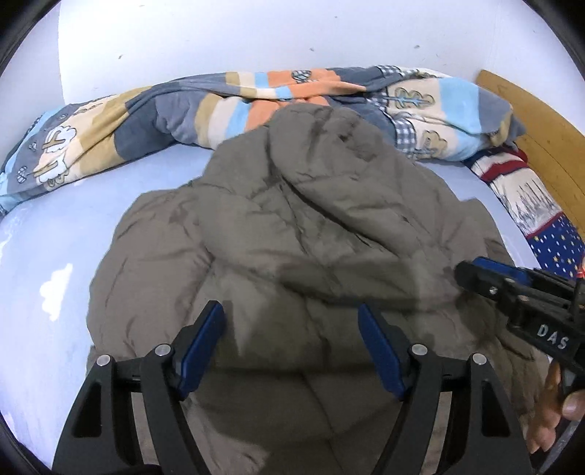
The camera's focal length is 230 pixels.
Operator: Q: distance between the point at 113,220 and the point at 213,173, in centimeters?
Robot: 19.8 cm
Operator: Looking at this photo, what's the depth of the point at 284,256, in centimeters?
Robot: 14.3 cm
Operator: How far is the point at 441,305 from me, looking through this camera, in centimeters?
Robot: 13.7 cm
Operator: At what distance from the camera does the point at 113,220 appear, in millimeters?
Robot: 249 mm
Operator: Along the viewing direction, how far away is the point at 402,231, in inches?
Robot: 6.0 in
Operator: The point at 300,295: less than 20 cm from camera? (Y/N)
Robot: Y
